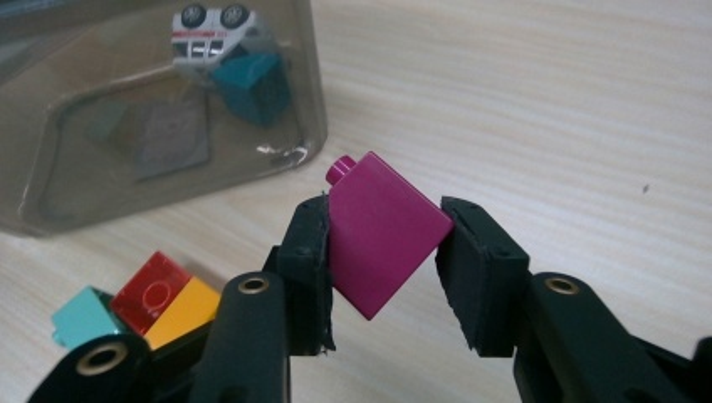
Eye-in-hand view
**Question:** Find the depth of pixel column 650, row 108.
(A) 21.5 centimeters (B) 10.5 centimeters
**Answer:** A

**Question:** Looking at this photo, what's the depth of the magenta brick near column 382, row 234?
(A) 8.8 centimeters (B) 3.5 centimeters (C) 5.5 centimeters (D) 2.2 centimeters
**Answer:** A

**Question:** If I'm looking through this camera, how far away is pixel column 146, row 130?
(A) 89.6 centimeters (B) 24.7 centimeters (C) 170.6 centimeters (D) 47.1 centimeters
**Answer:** B

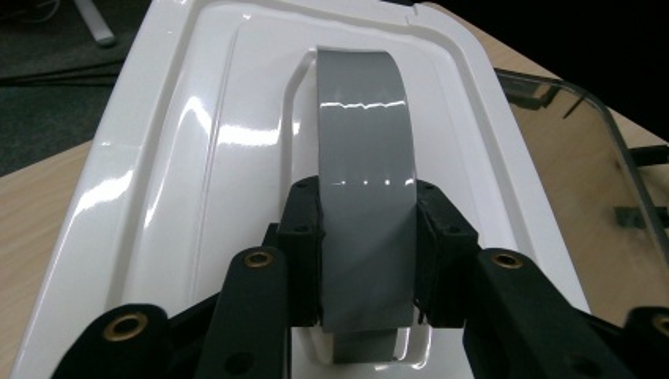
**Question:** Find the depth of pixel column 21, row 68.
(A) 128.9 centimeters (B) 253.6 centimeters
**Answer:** A

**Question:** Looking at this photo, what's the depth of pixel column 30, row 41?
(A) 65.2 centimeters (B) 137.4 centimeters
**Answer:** B

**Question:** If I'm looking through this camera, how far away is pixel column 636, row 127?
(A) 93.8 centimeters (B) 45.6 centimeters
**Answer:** B

